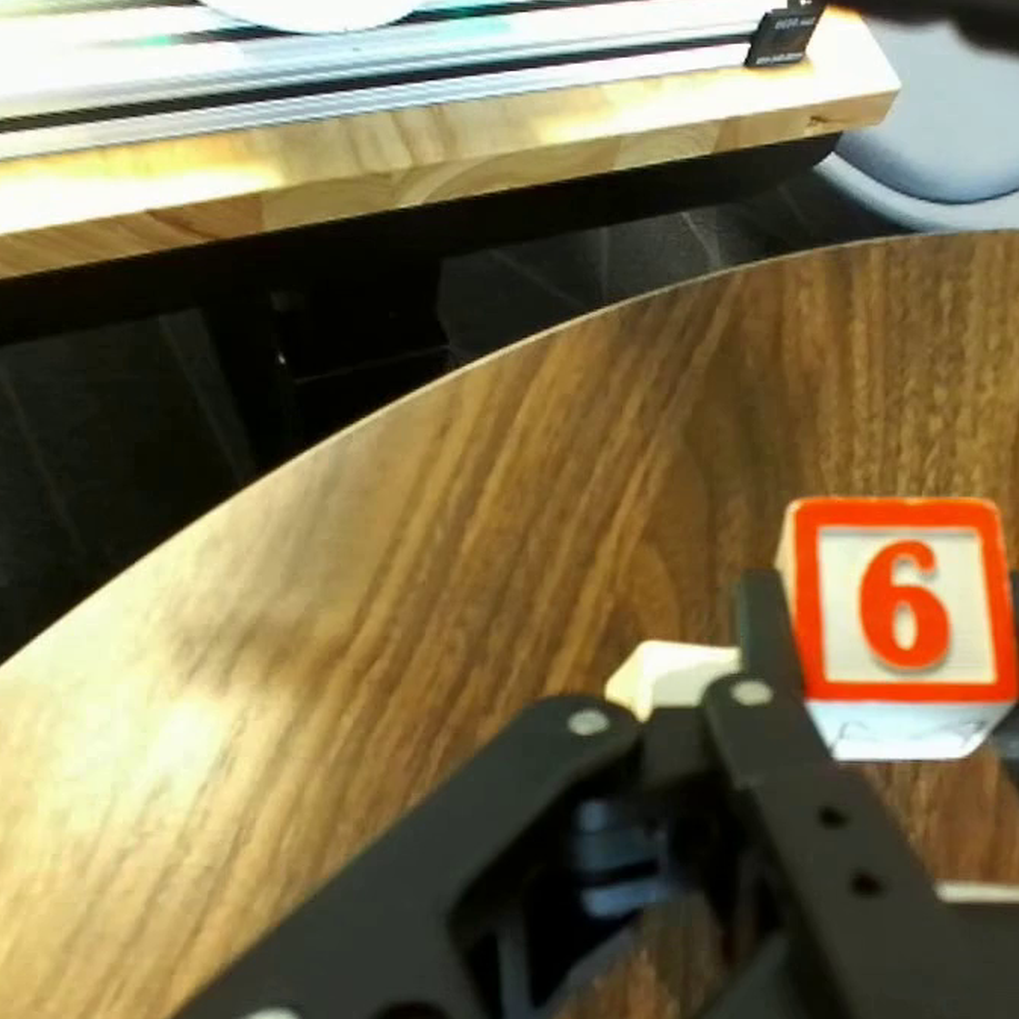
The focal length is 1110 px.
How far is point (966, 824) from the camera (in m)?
0.220
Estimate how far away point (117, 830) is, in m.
0.180
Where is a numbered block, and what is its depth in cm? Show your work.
Location: (892, 562)
Opposite edges: (884, 498), (911, 757)
Apparent size = sqrt((911 - 884)^2 + (757 - 498)^2) = 260 px
True size: about 3.6 cm
Distance from the camera = focal length * true size / apparent size = 1110 * 3.6 / 260 = 15.4 cm
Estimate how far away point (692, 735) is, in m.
0.127
